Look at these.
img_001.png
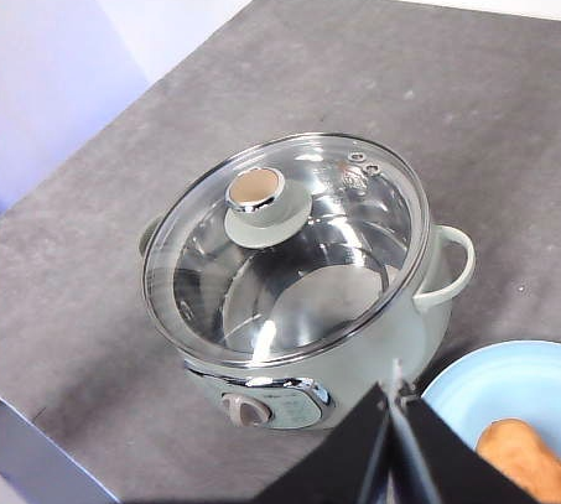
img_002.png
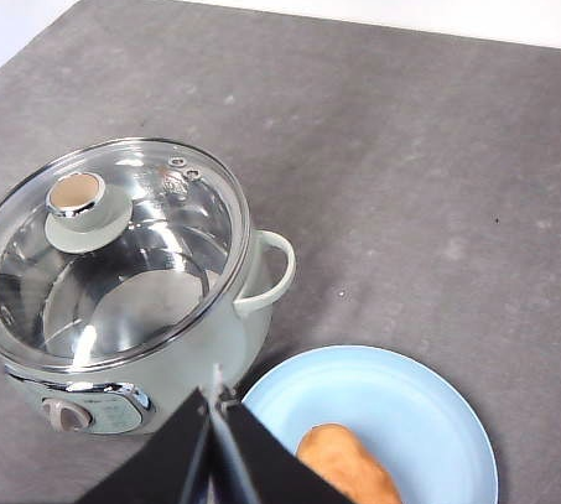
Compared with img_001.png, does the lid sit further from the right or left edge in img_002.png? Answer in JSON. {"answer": "right"}
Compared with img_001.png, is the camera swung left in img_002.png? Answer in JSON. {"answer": "no"}
